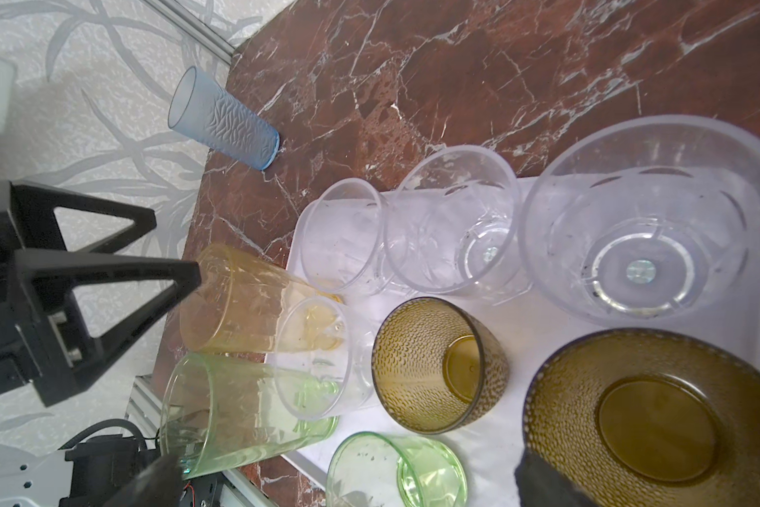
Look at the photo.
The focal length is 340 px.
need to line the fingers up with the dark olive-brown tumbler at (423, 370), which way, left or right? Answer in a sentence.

Measured against the claw, the dark olive-brown tumbler at (423, 370) lies right.

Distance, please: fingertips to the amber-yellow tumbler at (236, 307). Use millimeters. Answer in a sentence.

The gap between the jaw tips and the amber-yellow tumbler at (236, 307) is about 180 mm.

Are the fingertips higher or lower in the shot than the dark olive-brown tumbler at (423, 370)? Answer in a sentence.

The fingertips are lower in the shot.

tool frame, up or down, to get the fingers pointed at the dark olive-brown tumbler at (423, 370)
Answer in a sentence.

In the tool frame, the vertical direction toward the dark olive-brown tumbler at (423, 370) is down.

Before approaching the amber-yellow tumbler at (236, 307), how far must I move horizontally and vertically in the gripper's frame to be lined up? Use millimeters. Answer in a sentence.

The alignment correction needed for the amber-yellow tumbler at (236, 307) in the gripper's own frame is 78 mm left and 45 mm down.

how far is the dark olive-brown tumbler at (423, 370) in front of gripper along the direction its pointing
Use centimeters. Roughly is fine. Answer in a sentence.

The forward distance from the fingertips along the gripper's axis to the dark olive-brown tumbler at (423, 370) is 13 cm.

